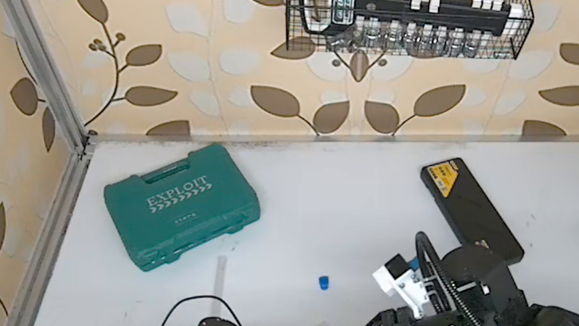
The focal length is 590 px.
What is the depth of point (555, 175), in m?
1.164
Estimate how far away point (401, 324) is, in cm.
67.0
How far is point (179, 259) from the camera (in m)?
1.037
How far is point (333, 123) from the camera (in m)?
1.241
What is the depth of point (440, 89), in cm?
117.0
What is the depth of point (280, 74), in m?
1.138
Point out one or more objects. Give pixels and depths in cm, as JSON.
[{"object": "green plastic tool case", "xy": [162, 213], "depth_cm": 104.8}, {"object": "black flat tool case", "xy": [460, 201], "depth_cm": 110.7}]
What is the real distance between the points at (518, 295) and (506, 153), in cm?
63.4
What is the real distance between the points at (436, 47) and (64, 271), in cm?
74.5
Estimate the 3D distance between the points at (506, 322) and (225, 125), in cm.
79.8
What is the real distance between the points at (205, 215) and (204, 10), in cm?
36.1
